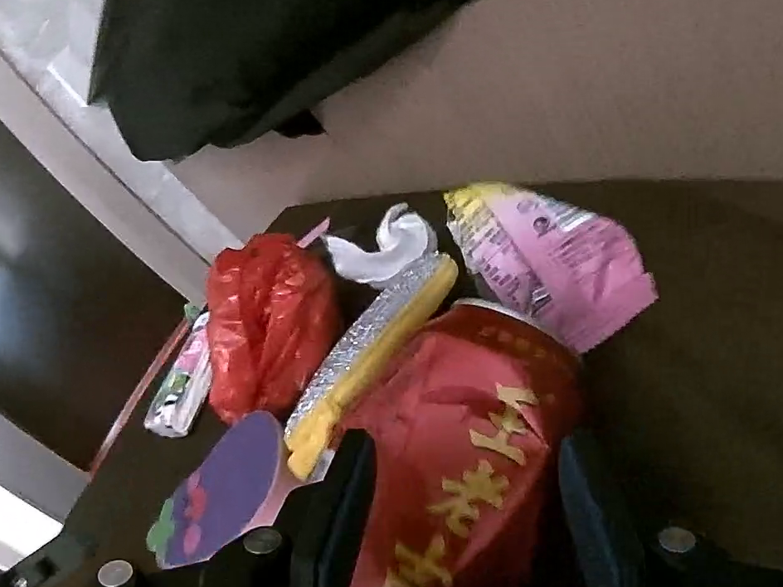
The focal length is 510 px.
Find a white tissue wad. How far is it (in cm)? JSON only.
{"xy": [392, 247], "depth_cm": 26.4}
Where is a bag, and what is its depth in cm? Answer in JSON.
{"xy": [269, 322], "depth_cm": 24.1}
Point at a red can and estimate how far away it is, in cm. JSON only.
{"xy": [467, 462], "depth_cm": 13.6}
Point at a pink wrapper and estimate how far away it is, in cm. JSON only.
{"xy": [558, 262], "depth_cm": 18.3}
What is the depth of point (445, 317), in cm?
16.5
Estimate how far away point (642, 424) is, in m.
0.161
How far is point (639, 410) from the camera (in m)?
0.165
